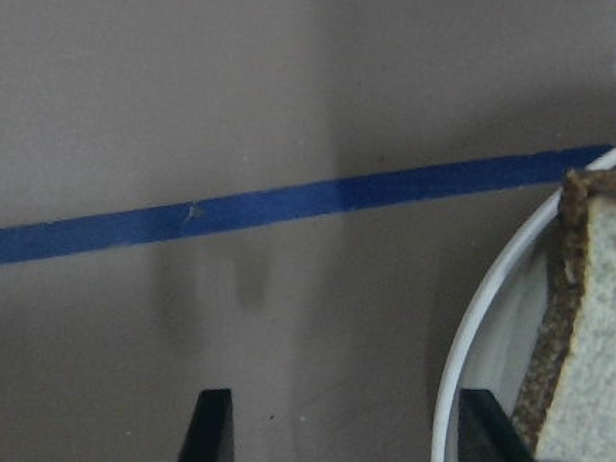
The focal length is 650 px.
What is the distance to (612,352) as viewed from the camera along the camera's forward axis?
0.169 metres

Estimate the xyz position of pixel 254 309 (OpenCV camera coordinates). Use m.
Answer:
(-0.016, 0.023, 0.194)

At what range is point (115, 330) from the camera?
0.616 feet

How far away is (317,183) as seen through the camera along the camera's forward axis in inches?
7.39

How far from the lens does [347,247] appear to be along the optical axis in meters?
0.195

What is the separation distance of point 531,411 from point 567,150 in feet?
0.255

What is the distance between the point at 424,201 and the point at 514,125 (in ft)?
0.116

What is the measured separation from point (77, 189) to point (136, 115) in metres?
0.026

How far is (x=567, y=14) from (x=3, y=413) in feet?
0.652

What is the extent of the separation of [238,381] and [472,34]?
4.83 inches

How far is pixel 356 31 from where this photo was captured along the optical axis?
7.04 inches

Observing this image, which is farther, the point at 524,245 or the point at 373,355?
the point at 373,355

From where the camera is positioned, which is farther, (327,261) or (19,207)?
(327,261)

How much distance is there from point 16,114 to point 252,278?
0.078 meters

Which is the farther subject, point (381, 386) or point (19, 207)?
point (381, 386)

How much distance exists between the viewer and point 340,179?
0.189m

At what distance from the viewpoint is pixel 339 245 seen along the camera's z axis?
0.636 feet

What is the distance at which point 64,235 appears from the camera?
0.178 metres

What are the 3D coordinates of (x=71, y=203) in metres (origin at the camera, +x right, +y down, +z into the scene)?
(-0.064, -0.007, 0.176)

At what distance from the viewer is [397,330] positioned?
8.06 inches

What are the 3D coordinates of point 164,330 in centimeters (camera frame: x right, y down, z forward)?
(-4.1, 2.9, 19.0)
